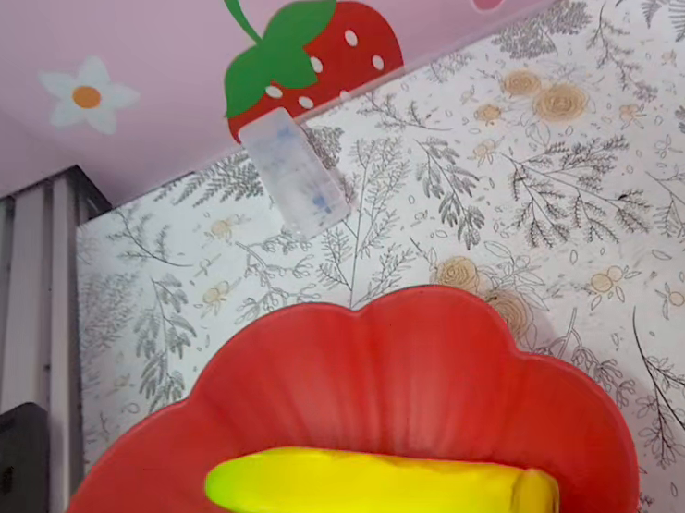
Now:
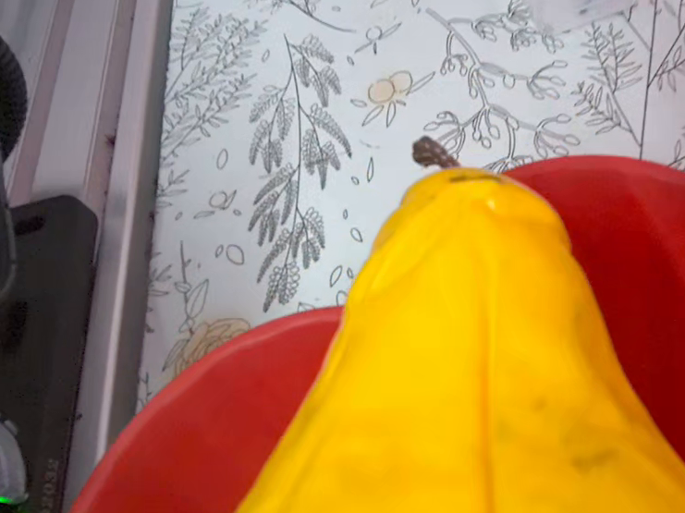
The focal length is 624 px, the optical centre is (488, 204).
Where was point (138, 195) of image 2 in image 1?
[69, 392]
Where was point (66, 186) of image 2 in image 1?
[22, 399]
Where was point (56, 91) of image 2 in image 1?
[6, 346]
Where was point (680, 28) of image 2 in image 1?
[372, 222]
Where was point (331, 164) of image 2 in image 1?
[185, 344]
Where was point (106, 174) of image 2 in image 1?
[47, 386]
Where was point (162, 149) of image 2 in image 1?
[81, 362]
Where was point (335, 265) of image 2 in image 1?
hidden
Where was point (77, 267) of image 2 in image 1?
[40, 438]
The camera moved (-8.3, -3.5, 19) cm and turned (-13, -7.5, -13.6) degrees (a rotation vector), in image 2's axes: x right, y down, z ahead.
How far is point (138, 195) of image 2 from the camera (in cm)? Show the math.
In image 1: (69, 392)
Lens distortion: small, but non-square pixels can throw off triangulation
Estimated depth ≈ 21.7 cm
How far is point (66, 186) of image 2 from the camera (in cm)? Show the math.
In image 1: (22, 399)
Lens distortion: small, but non-square pixels can throw off triangulation
Estimated depth ≈ 22.4 cm
